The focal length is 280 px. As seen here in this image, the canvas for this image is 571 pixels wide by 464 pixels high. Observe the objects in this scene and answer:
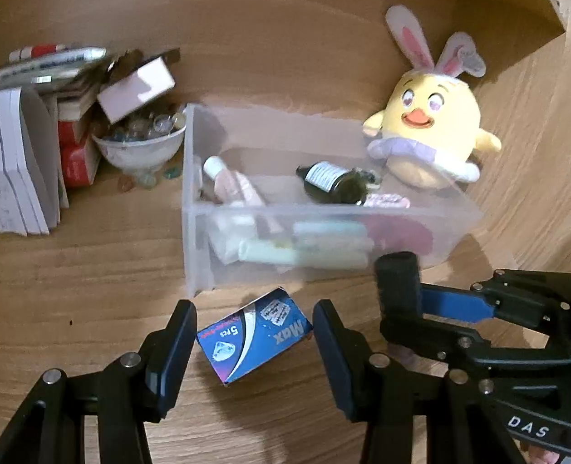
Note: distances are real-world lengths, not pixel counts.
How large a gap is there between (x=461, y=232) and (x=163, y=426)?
0.280m

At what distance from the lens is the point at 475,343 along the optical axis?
97 millimetres

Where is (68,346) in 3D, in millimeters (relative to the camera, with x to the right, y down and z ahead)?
(-134, 73, 124)

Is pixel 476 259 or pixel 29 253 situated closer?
pixel 29 253

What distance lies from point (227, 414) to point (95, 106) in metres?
0.293

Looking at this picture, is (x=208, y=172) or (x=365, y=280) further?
(x=208, y=172)

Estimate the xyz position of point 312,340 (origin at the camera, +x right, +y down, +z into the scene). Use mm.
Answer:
(19, 72, 176)

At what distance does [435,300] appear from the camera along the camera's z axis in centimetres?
14.4

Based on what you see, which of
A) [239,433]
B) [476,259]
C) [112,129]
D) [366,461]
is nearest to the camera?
[366,461]

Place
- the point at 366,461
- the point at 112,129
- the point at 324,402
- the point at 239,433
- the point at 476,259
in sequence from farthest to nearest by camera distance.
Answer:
the point at 476,259 > the point at 112,129 > the point at 324,402 > the point at 239,433 > the point at 366,461

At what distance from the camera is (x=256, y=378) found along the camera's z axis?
0.149 m

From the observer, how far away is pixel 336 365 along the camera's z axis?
8.4 centimetres

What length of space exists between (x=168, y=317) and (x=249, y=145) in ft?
0.628

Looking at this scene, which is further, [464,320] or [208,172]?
[208,172]

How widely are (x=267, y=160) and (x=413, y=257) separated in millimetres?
206

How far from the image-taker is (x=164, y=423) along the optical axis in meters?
0.114

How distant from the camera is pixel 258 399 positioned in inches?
5.47

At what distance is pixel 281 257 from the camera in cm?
18.1

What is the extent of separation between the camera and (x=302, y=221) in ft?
0.520

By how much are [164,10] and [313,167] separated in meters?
0.246

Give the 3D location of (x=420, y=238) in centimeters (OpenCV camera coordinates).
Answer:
(11.1, 0.5, 21.1)

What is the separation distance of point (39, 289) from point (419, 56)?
526mm

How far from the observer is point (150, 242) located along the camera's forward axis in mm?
205
